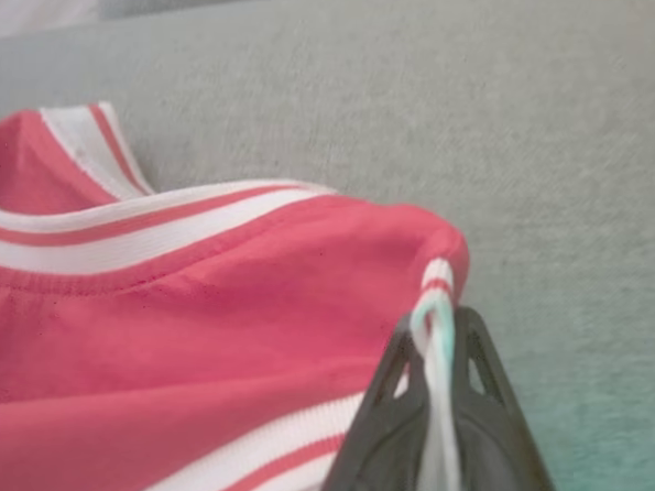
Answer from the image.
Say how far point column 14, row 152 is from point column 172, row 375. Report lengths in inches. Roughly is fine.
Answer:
4 inches
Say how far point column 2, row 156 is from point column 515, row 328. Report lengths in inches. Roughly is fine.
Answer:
6 inches
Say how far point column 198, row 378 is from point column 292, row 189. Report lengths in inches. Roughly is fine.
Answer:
2 inches
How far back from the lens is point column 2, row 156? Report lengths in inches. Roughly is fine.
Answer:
7 inches
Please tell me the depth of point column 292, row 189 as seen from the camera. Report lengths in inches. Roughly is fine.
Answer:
6 inches
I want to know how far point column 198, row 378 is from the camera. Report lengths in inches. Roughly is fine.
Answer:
5 inches
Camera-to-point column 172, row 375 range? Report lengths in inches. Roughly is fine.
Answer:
5 inches
